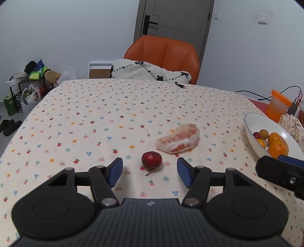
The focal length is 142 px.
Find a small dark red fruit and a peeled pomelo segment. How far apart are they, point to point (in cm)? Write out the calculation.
Small dark red fruit: at (151, 160), depth ≈ 16.2 cm
Peeled pomelo segment: at (179, 141), depth ≈ 20.1 cm
Difference across the image ≈ 4.4 cm
Depth difference = 20.1 - 16.2 = 3.9 cm
Total distance = √(difference across the image² + depth difference²) = √(4.4² + 3.9²) = 5.9 cm
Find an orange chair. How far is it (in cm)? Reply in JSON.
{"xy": [163, 55], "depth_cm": 82.8}
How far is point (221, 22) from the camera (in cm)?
109.6
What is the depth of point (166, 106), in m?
0.315
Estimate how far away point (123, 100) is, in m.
0.312
